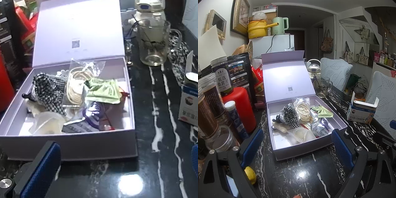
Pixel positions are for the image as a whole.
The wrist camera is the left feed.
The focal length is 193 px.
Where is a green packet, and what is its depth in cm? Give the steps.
Location: (105, 88)
Edges: (88, 87), (120, 92)
Size in pixels = √((120 - 88)² + (92 - 87)²) = 32 px
True size ≈ 5.4 cm
Depth = focal length · true size / size in pixels = 193 · 5.4 / 32 = 32.6 cm
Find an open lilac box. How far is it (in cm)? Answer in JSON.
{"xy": [67, 148], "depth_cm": 25.8}
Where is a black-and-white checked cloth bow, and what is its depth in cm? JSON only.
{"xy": [47, 88], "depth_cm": 32.0}
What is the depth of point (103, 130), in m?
0.313
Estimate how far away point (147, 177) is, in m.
0.244
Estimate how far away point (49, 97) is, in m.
0.322
